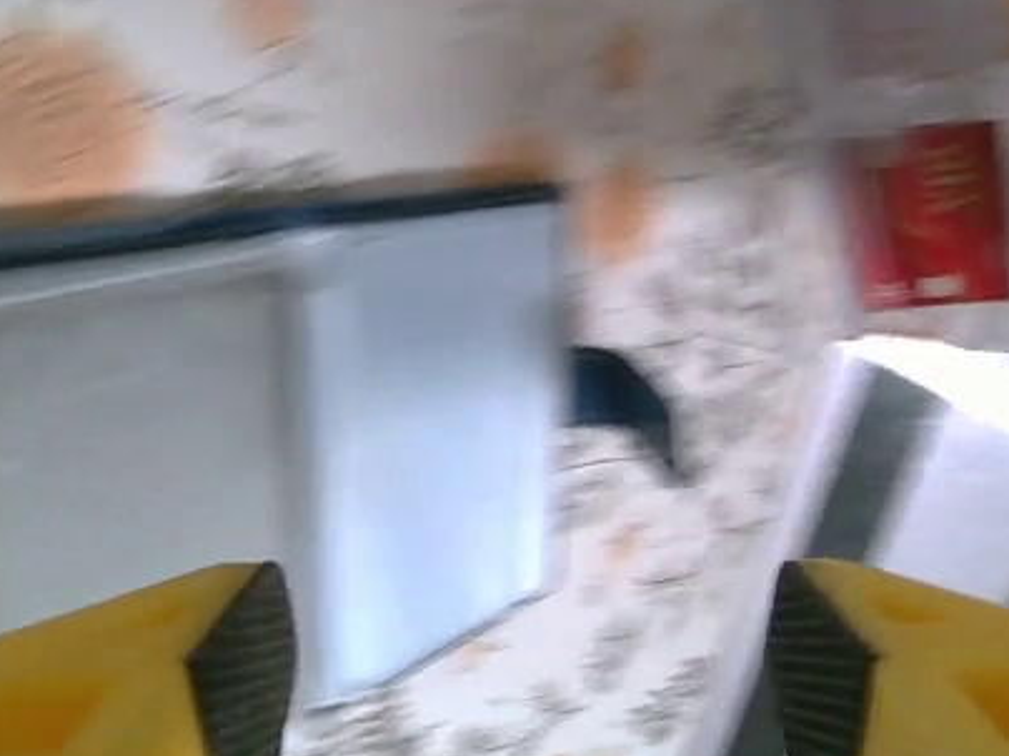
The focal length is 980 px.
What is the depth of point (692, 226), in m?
0.280
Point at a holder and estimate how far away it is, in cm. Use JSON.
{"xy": [179, 424], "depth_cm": 15.2}
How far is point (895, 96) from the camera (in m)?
0.313
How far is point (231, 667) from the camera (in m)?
0.077
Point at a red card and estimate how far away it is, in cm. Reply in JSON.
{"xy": [930, 216], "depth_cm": 34.3}
